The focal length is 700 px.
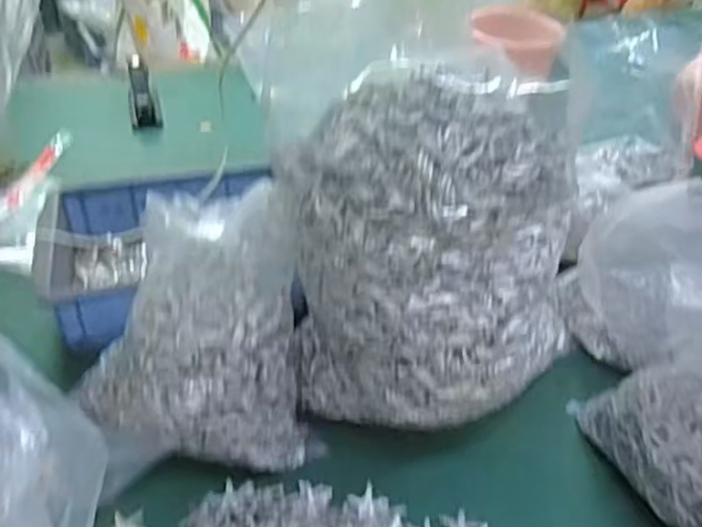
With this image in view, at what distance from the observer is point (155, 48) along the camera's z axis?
5.813 feet

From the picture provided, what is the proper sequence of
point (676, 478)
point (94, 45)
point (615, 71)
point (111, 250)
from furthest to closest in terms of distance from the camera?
point (94, 45), point (615, 71), point (111, 250), point (676, 478)

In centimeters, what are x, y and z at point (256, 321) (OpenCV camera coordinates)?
(-6.5, 4.0, 49.5)

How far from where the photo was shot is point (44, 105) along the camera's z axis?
940 millimetres

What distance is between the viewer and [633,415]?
484 millimetres

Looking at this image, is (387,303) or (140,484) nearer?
(387,303)

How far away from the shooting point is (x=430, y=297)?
438mm

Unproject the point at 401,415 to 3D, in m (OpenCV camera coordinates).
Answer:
(0.036, 0.105, 0.488)

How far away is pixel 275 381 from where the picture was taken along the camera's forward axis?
49.8 cm

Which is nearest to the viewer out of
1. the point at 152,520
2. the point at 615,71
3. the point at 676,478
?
the point at 676,478

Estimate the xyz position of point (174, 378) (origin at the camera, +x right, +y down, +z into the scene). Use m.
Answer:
(-0.114, 0.075, 0.467)

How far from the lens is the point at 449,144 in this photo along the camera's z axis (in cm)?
39.7

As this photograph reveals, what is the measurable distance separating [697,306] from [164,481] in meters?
0.440

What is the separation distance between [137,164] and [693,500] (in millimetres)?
719

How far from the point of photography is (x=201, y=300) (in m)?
0.490

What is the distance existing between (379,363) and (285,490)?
11.4cm

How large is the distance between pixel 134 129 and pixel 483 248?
25.48 inches

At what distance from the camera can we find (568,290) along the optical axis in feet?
2.067

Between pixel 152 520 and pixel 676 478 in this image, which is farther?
pixel 152 520

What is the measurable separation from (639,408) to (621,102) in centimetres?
50.7

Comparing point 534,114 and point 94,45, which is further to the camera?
point 94,45

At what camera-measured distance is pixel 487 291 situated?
1.460ft

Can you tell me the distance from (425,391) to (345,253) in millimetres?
110
